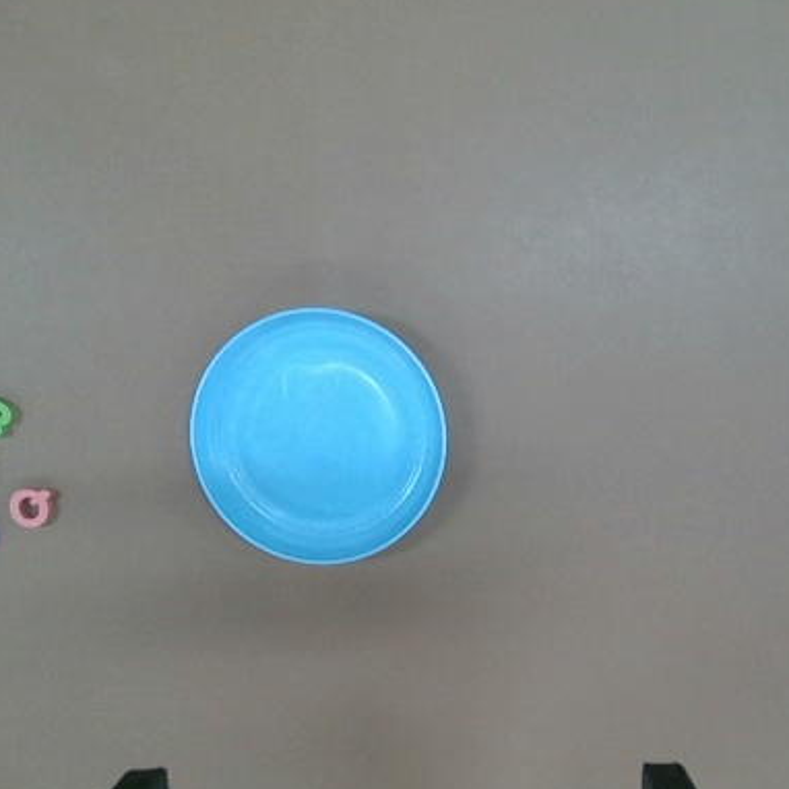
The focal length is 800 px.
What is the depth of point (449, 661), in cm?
66.9
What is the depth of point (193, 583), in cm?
66.6
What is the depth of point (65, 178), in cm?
61.0
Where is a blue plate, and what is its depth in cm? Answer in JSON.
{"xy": [319, 432], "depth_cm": 63.3}
